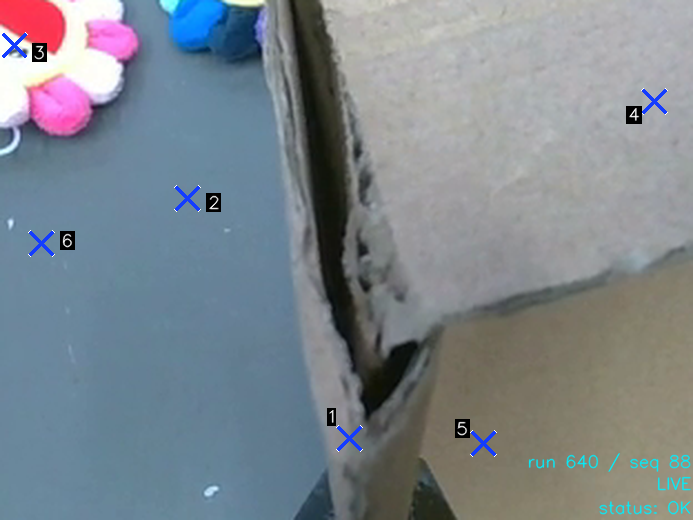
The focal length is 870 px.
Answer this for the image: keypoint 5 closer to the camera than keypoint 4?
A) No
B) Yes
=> A
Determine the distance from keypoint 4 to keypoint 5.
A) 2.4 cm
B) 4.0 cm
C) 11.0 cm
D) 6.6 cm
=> C
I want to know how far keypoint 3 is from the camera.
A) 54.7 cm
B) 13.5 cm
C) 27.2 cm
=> C
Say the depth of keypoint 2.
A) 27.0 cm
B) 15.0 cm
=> A
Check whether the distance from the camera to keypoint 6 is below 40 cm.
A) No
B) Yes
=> B
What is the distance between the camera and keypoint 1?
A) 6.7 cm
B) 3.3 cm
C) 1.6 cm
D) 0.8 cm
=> A
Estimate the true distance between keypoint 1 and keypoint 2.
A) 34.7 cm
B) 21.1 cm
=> B
